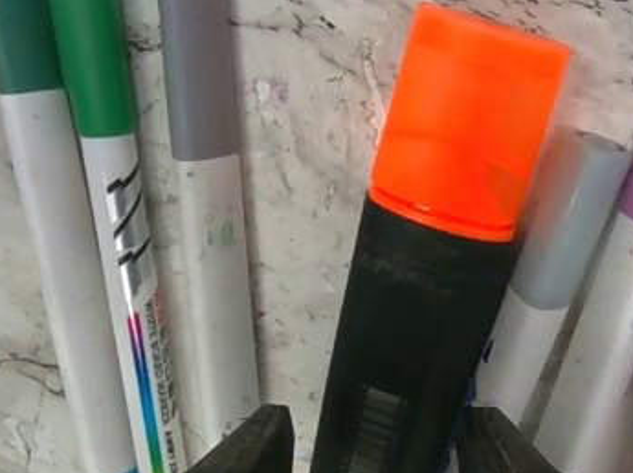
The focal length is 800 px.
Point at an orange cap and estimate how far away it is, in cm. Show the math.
Pixel: (479, 79)
Edges: (433, 226), (496, 25)
Apparent size = √((496 − 433)² + (226 − 25)²) = 211 px
Actual size ≈ 3.4 cm
Distance = focal length × actual size ÷ apparent size = 800 × 3.4 ÷ 211 = 12.9 cm
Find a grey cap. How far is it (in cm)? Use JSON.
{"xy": [588, 162], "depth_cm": 13.7}
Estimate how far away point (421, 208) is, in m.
0.136
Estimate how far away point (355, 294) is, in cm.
14.8
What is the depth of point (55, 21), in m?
0.143
